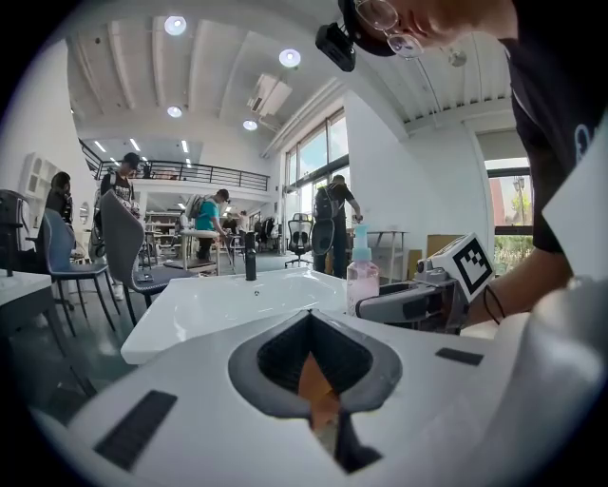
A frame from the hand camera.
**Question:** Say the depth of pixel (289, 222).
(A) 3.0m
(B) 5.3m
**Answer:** (A) 3.0m

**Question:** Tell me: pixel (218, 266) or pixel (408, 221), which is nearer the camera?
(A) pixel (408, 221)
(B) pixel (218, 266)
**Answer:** (B) pixel (218, 266)

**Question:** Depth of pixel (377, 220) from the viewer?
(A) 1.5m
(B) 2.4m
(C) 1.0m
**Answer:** (B) 2.4m

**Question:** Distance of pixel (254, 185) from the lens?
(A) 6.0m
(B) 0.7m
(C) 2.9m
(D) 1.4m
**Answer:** (A) 6.0m

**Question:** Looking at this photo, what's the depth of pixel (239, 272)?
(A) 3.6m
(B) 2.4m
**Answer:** (B) 2.4m

